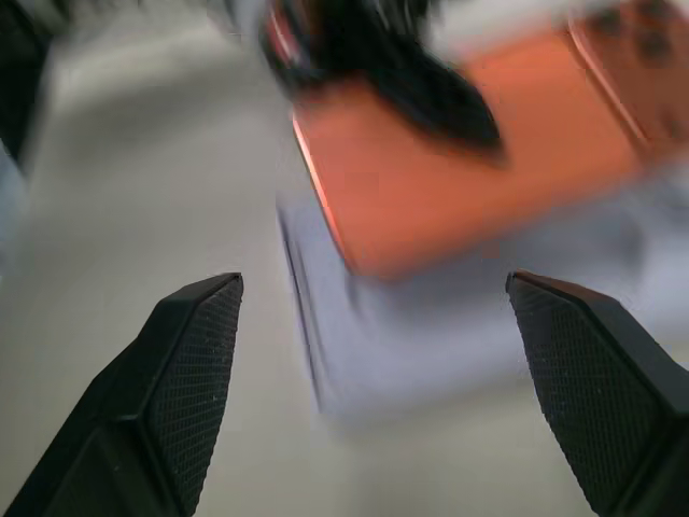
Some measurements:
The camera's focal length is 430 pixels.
At what distance from the camera does the spot at pixel x=544, y=344 appear? A rough figure will do. Tell me briefly.
8 cm or so.
Which is closest to the camera between the spot at pixel x=183, y=291 and the spot at pixel x=275, y=239? Answer in a sentence.
The spot at pixel x=183, y=291 is closer.
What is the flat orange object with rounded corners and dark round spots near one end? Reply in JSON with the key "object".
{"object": "phone"}
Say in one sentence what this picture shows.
A blurry view past two dark gripper fingers shows an orange, phone-like object above a pale grey-blue item on a light surface.
Please tell me whether the phone at x=463, y=162 or the spot at pixel x=278, y=250 is farther from the camera. Answer in a sentence.
My answer is the spot at pixel x=278, y=250.
Tell me if the spot at pixel x=307, y=238 is beyond 9 cm from the camera. Write 1 for yes and 0 for no.
1
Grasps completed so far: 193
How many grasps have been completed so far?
193 grasps
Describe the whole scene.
Two dark gripper fingers with textured inner faces reach in from the lower left and lower right. Beyond them, a flat orange item that looks like the back of a phone lies over something pale grey-blue, with a black object partly covering it. The surface beneath is light coloured, and much of the view is blurred.
